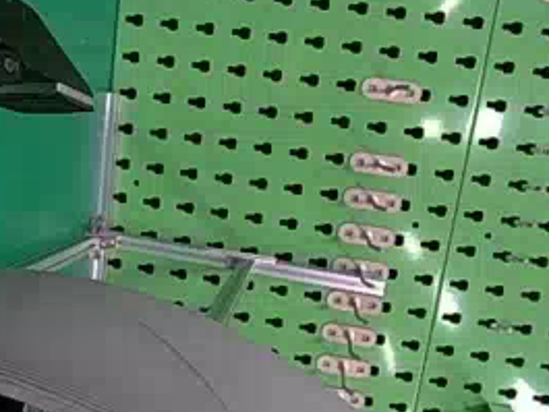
Prompt: Is pixel 127,3 less than 17 inches away from where the picture was taken?
Response: No

Prompt: What's the depth to pixel 334,249? No need to be exact.
Response: 26 inches

Prompt: Nearer to camera: pixel 415,394, or pixel 48,220?
Response: Pixel 48,220

Prompt: How much farther from the camera is pixel 185,282 than pixel 40,168? No need to be exact.
Response: 7 inches

Prompt: the depth at pixel 125,123? No need to be exact.
Response: 26 inches

